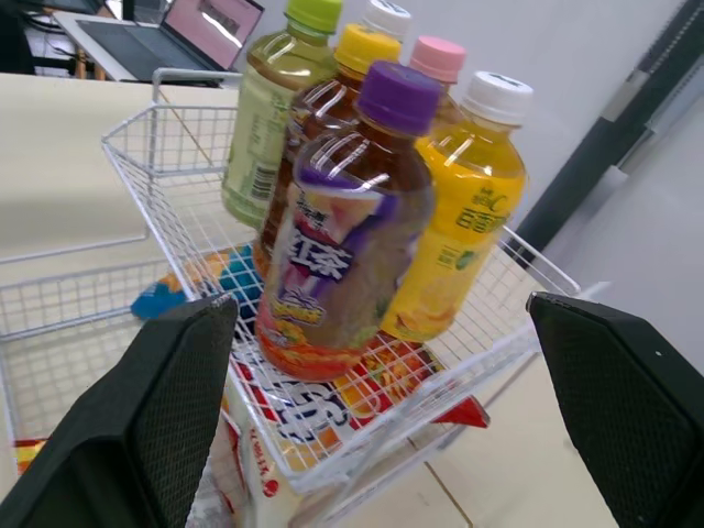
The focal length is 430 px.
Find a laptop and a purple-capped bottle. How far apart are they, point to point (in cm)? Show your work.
Laptop: at (201, 33), depth ≈ 113.5 cm
Purple-capped bottle: at (360, 193), depth ≈ 16.1 cm
Difference in the image plane ≈ 71.8 cm
Depth difference = 113.5 - 16.1 = 97.4 cm
Straight-line distance = √(difference in the image plane² + depth difference²) = √(71.8² + 97.4²) = 121.0 cm
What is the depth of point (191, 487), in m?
0.07
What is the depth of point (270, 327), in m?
0.21
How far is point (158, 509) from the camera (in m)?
0.06
